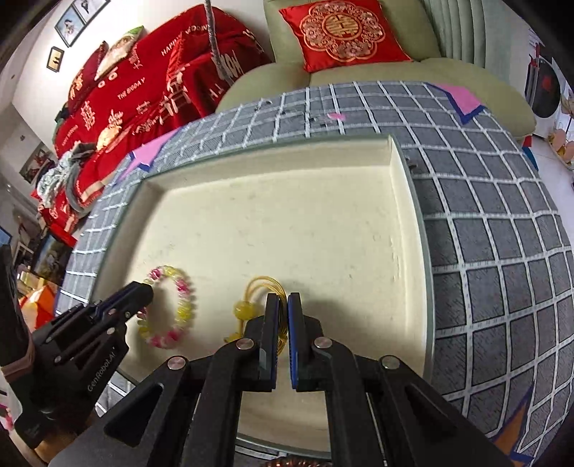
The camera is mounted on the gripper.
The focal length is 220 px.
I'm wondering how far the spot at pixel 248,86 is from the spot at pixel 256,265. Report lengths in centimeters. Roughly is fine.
58 cm
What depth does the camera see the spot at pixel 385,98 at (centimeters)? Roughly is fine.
24 cm
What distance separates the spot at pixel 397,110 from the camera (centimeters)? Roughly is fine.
22 cm
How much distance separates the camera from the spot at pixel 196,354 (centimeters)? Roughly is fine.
13 cm
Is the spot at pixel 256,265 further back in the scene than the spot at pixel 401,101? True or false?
false
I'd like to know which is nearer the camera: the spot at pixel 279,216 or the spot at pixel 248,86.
the spot at pixel 279,216
